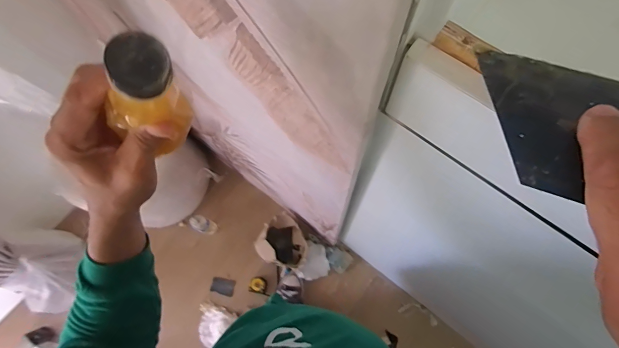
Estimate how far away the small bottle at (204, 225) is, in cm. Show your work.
Endpoints: (189, 218), (216, 231)
Real span ~ 13.0 cm
Apparent span = sqrt((216 - 189)**2 + (231 - 218)**2) = 30 px
Focal length ~ 350 px
Distance = focal length * real span / apparent span = 350 * 13.0 / 30 = 151.7 cm
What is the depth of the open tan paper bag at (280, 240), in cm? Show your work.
Endpoints: (264, 224), (304, 257)
Real span ~ 21.8 cm
Apparent span = sqrt((304 - 264)**2 + (257 - 224)**2) = 52 px
Distance = focal length * real span / apparent span = 350 * 21.8 / 52 = 146.7 cm
